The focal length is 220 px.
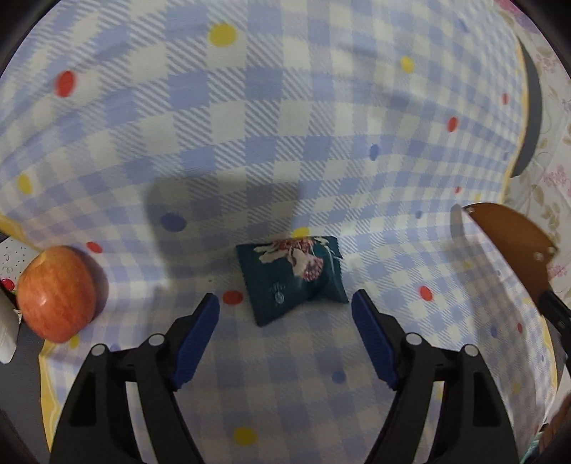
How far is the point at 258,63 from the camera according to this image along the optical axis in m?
0.07

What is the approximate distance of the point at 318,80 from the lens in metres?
0.08

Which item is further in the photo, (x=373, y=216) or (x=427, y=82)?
(x=373, y=216)

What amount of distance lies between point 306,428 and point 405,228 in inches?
7.53

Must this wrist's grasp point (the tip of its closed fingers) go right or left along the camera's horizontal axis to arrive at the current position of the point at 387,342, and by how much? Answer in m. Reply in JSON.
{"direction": "right", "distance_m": 0.040}

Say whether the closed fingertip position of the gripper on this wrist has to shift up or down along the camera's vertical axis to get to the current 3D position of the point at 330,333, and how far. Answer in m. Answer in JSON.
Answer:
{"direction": "down", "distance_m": 0.026}

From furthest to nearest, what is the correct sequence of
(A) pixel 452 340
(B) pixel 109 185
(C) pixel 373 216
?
(C) pixel 373 216 > (A) pixel 452 340 > (B) pixel 109 185

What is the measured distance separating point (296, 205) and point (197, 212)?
0.06 metres

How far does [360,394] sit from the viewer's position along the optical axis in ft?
0.34

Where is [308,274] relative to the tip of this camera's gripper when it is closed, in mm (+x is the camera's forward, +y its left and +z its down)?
(16, -16, -12)

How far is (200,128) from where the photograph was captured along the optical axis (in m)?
0.08

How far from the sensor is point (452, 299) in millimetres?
147

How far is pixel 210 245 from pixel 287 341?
7.9 cm

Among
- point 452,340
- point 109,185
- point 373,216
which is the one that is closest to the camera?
point 109,185

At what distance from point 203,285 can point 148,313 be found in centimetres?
5.0

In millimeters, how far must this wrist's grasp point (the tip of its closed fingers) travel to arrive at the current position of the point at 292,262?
27

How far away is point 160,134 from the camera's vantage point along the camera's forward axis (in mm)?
75

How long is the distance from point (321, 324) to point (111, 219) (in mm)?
152

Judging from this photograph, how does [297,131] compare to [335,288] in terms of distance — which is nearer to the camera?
[297,131]

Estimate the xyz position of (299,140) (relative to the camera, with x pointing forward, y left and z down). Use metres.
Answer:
(0.104, -0.008, -0.051)

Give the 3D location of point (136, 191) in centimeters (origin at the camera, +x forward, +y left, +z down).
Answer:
(9.3, 7.7, -2.6)

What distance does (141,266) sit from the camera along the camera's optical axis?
0.14 meters

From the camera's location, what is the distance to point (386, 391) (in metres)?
0.10

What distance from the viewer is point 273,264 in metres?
0.15

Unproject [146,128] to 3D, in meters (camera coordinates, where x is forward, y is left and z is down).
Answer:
(0.070, 0.059, -0.048)

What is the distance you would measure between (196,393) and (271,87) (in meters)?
0.16

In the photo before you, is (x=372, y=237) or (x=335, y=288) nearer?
(x=335, y=288)
